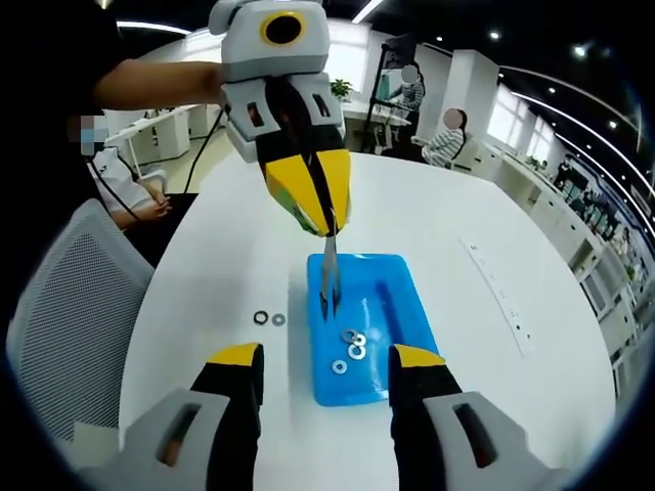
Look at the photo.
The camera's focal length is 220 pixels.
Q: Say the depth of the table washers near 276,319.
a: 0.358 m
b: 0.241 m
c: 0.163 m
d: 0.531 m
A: b
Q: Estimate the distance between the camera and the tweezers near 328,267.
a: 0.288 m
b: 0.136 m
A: b
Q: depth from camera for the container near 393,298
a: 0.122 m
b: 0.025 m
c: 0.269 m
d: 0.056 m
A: c
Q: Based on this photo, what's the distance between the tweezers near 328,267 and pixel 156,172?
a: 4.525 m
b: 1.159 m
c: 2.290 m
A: b
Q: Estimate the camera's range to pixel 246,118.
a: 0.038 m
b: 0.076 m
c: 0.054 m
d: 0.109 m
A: d
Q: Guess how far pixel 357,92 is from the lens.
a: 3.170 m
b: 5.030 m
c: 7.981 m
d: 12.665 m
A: a
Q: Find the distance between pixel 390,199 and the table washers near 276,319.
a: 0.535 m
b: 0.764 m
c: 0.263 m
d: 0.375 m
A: d
